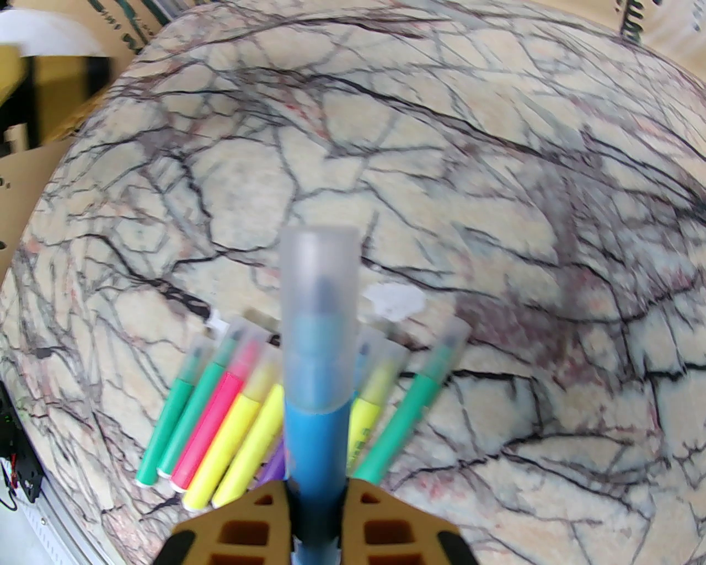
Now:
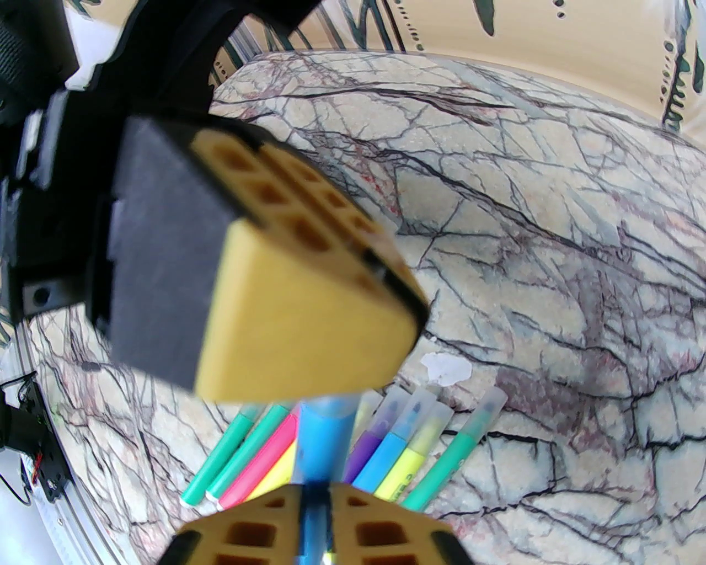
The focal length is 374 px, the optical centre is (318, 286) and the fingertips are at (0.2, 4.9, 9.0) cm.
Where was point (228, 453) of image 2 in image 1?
[172, 423]
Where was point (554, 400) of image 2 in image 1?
[528, 327]
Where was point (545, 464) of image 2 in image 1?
[527, 404]
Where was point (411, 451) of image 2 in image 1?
[363, 401]
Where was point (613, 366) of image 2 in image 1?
[595, 284]
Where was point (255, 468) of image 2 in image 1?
[201, 436]
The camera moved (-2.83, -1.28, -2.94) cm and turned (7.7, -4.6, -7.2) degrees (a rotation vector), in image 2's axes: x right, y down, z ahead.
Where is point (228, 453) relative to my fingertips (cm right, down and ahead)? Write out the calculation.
Match in image 1: (172, 423)
Lens distortion: too large to triangulate
Depth by eye ≈ 25.6 cm
Right of the camera ≈ -6.8 cm
Down from the camera ≈ 12.8 cm
Offset = (right, down, depth) - fingertips = (-6.8, 12.8, 25.6) - (0.2, 4.9, 9.0) = (-7.0, 7.9, 16.6) cm
Would the fingertips close on that exact spot? no
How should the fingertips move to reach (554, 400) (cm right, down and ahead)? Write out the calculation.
Match in image 1: (528, 327)
Lens distortion: too large to triangulate
Depth by eye ≈ 19.5 cm
Right of the camera ≈ 15.5 cm
Down from the camera ≈ 7.5 cm
Offset = (right, down, depth) - fingertips = (15.5, 7.5, 19.5) - (0.2, 4.9, 9.0) = (15.3, 2.6, 10.5) cm
Would the fingertips close on that exact spot? no
